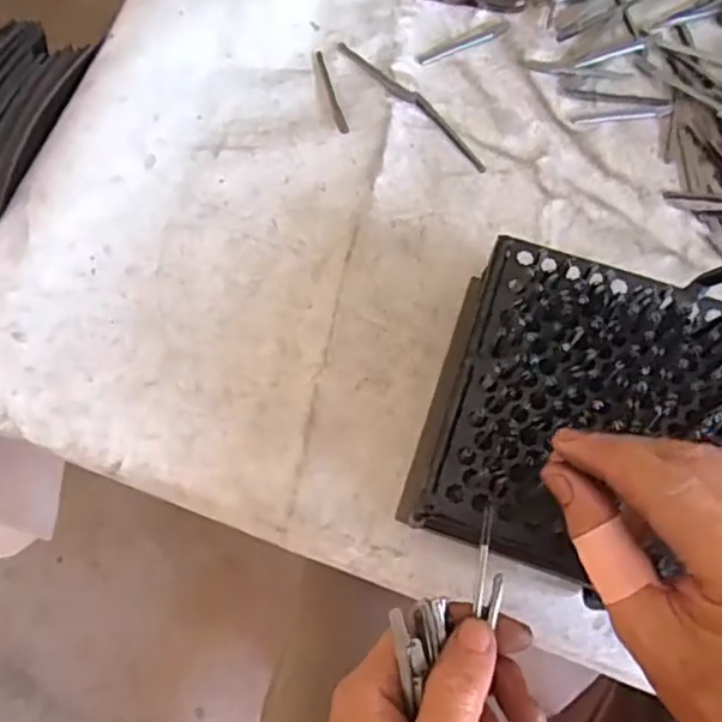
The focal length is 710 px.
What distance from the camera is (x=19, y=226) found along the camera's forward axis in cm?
41.0

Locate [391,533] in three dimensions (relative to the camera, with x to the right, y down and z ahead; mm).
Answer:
(15, 87, 358)

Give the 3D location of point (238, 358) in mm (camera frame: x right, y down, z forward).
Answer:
(-68, -2, 392)

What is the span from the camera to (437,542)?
0.353 metres

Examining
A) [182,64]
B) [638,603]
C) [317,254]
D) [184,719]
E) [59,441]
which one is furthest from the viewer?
[184,719]

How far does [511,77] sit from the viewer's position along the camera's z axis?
18.11 inches

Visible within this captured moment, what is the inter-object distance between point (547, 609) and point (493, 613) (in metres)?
0.089

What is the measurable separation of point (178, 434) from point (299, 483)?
0.229 feet

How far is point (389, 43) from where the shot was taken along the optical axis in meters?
0.465

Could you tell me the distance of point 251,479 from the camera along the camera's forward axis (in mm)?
367

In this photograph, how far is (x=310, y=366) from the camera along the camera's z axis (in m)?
0.385

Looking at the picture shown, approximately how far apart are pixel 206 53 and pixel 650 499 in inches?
14.98

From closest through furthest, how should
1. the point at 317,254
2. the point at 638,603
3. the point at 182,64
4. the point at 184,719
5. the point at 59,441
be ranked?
the point at 638,603
the point at 59,441
the point at 317,254
the point at 182,64
the point at 184,719

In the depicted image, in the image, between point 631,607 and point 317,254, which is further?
point 317,254

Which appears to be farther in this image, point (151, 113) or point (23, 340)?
point (151, 113)

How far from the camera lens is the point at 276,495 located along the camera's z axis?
36.2 centimetres

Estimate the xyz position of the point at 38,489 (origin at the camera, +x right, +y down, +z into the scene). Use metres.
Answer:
(-0.227, 0.091, 0.501)

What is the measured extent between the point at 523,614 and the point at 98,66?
40.7 cm

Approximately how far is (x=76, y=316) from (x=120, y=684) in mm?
674

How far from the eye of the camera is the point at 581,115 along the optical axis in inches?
17.88

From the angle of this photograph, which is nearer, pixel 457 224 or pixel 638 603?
pixel 638 603

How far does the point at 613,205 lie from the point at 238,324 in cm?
23.5

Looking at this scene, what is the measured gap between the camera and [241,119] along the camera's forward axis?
44.4 cm
